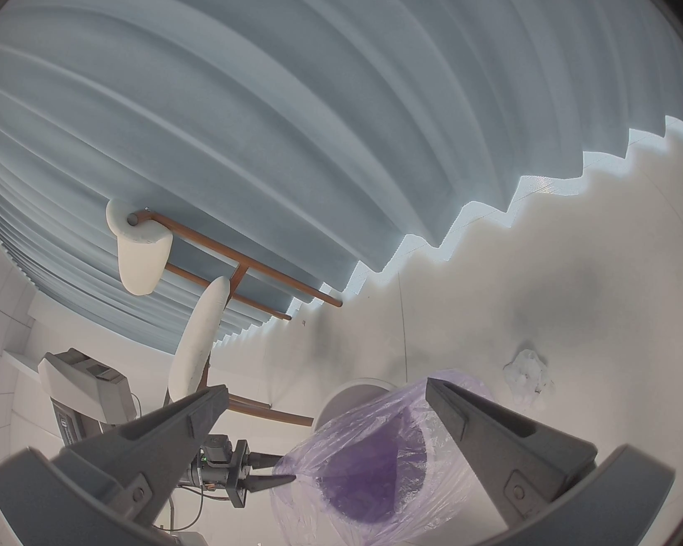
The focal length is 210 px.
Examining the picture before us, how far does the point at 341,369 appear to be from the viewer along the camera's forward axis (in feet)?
2.209

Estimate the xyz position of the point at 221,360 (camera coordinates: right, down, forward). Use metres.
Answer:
(-0.986, 0.716, 1.530)

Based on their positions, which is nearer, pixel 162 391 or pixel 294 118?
pixel 294 118

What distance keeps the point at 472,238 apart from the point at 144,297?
1.694m

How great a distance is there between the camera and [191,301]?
38.06 inches

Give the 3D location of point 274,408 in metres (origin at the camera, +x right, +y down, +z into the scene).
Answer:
(-0.285, 0.585, 0.803)

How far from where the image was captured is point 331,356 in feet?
2.388

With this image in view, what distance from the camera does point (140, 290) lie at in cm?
59.3

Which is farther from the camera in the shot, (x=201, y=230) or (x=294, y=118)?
(x=201, y=230)

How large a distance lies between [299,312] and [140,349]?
11.719 ft

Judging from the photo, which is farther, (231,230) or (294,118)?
(231,230)

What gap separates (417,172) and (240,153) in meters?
0.391

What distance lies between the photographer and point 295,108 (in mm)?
368

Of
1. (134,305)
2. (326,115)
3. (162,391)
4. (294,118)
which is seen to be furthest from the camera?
(162,391)

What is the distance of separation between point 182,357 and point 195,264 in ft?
1.458

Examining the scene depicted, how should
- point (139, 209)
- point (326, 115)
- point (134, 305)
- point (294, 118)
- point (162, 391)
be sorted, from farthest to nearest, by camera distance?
point (162, 391) → point (134, 305) → point (139, 209) → point (294, 118) → point (326, 115)

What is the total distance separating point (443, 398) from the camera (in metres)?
0.078

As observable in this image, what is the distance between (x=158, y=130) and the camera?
371mm

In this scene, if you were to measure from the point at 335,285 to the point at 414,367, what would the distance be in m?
0.407

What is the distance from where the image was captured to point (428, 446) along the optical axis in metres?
0.205

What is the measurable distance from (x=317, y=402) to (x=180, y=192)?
2.525 ft

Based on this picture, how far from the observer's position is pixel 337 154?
469mm

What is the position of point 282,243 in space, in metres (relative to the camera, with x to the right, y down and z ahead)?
(-0.179, -0.092, 0.642)
